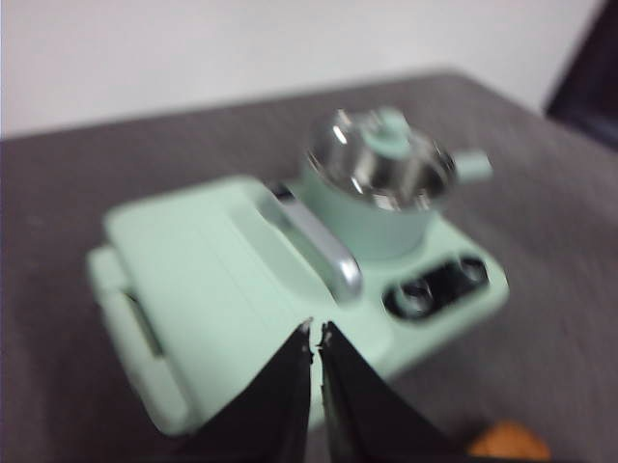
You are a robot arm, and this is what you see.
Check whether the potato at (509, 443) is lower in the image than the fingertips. yes
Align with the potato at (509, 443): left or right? right
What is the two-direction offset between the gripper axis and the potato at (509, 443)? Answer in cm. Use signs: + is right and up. 15.1, -20.7
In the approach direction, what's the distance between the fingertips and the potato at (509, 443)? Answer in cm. 16.2
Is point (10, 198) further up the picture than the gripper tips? yes
